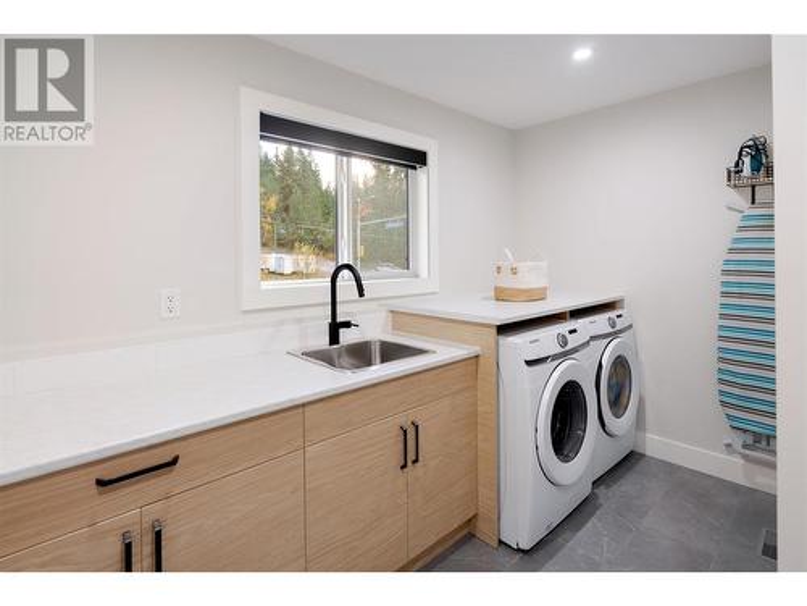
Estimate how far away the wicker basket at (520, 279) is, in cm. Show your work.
Endpoints: (493, 281), (548, 281)
Actual size ≈ 29.7 cm
Size in the image = 548 − 493 = 55 px
Focal length ≈ 440 px
Distance from the camera = focal length × actual size / size in the image = 440 × 29.7 / 55 = 237.6 cm
